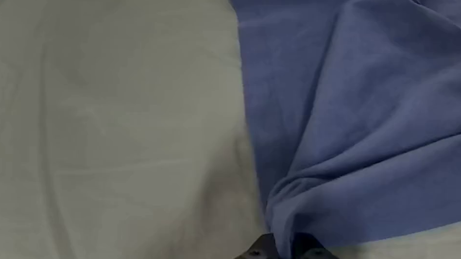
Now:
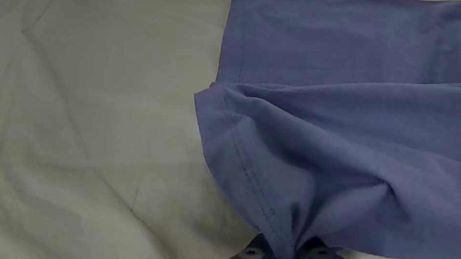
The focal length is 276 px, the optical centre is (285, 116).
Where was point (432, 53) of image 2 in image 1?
out of view
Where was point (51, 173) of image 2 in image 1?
[108, 26]
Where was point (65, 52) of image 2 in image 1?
out of view
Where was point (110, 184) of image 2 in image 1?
[161, 19]
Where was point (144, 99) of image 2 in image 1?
out of view
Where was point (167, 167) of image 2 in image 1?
[203, 6]
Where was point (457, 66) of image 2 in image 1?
out of view
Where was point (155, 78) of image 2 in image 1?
out of view
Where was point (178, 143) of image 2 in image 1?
out of view
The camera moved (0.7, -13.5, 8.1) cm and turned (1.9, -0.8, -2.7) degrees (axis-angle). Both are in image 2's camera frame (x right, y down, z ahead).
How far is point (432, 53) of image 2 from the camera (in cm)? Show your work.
Same point in image 1: out of view, so can't triangulate
Depth ≈ 24.7 cm
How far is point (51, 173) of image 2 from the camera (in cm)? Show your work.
Same point in image 1: (108, 26)
Lens distortion: too large to triangulate
Depth ≈ 15.7 cm
